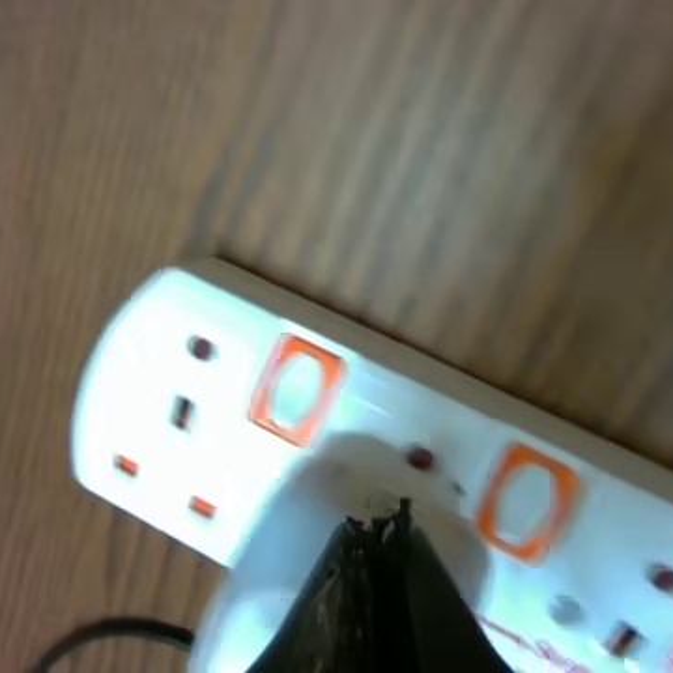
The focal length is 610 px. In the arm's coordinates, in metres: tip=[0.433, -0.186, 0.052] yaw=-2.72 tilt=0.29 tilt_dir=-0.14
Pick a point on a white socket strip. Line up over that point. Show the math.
White socket strip: pixel (651, 580)
Where the gripper would land: (435, 456)
Gap right in the picture ≈ 0.045 m
Gap up in the picture ≈ -0.021 m
Picture right, in the arm's axes = (cos(yaw), sin(yaw)) = (cos(-2.72), sin(-2.72)) = (-0.912, -0.409)
Picture up, in the arm's axes = (-sin(yaw), cos(yaw)) = (0.409, -0.912)
Move = gap right · picture right + gap up · picture up = 0.045 · (-0.912, -0.409) + (-0.021) · (0.409, -0.912) = (-0.050, 0.001) m
Target = tip + move = (0.433, -0.186) + (-0.050, 0.001) = (0.383, -0.185) m
Distance to move = √((-0.050)² + 0.001²) = 0.050 m
Lined up to begin with (within 0.02 m)? 0.050 ≥ 0.02, so no
